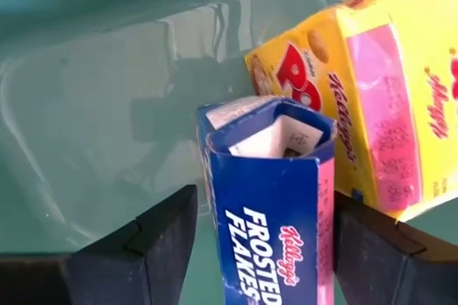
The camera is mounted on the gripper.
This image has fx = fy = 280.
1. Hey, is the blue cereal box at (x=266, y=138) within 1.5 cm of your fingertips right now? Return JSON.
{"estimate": false}
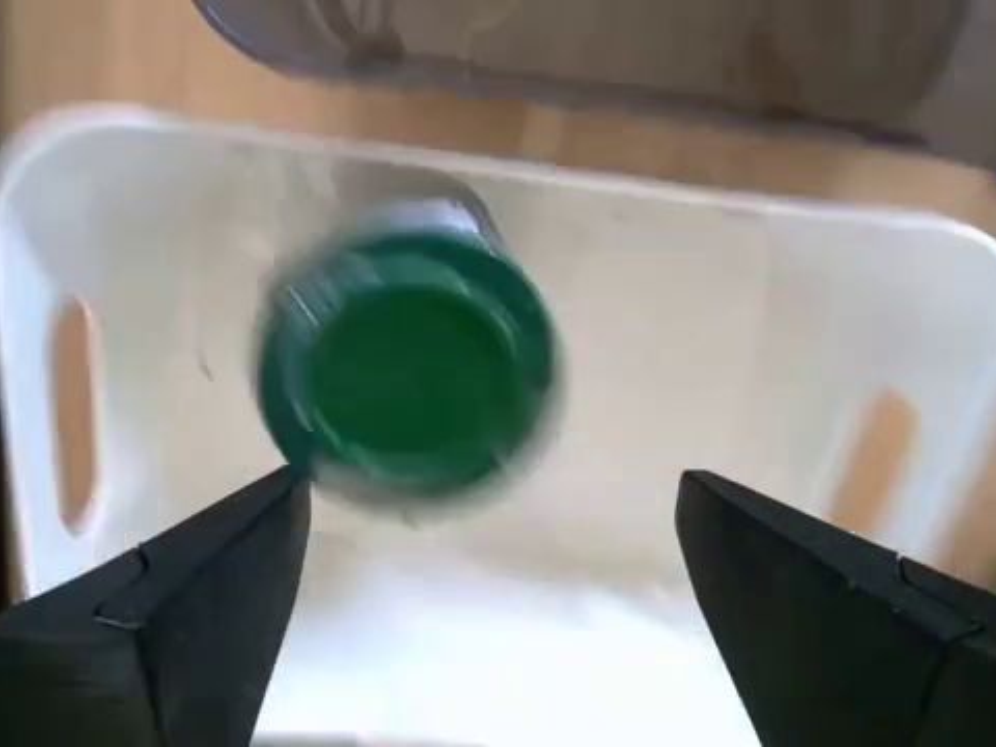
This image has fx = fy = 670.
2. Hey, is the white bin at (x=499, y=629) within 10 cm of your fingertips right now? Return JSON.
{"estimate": false}
